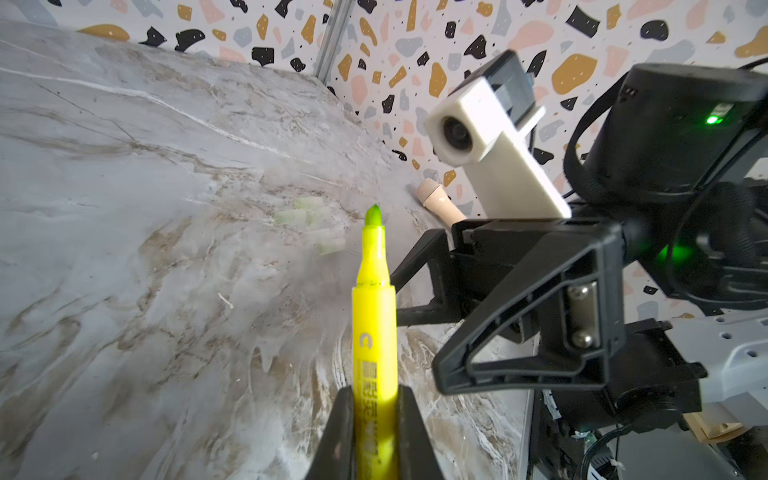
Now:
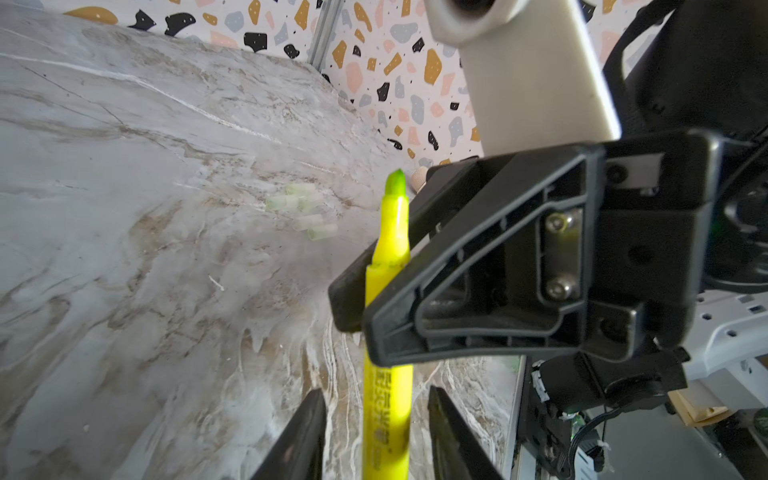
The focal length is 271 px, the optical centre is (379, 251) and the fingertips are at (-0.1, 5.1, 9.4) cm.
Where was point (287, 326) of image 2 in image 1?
[296, 344]
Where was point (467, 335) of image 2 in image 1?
[506, 374]
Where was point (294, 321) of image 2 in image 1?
[303, 339]
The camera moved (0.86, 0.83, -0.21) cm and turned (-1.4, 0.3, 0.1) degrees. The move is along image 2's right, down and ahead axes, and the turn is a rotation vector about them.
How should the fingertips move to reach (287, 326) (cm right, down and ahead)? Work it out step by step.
Match in image 1: (296, 344)
Lens distortion: small, but non-square pixels can throw off triangulation
Depth: about 24.6 cm
Right of the camera: about -8.4 cm
Down from the camera: about 6.4 cm
Offset = (right, down, depth) - fingertips = (-8.4, 6.4, 24.6) - (-0.1, 5.1, 9.4) = (-8.3, 1.3, 15.2) cm
If I closed now, would that point be between the fingertips? no
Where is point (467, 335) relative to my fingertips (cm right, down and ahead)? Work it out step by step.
Match in image 1: (506, 374)
Lens distortion: small, but non-square pixels can throw off triangulation
Depth: about 8.8 cm
Right of the camera = (x - centre x) * depth / focal length = (467 - 379) * 8.8 / 271 = 2.9 cm
Down from the camera = (y - centre y) * depth / focal length = (335 - 251) * 8.8 / 271 = 2.7 cm
Offset = (right, down, depth) - fingertips = (2.9, 2.7, 8.8) - (-0.1, 5.1, 9.4) = (3.0, -2.4, -0.6) cm
If I closed now, would that point be between the fingertips? no
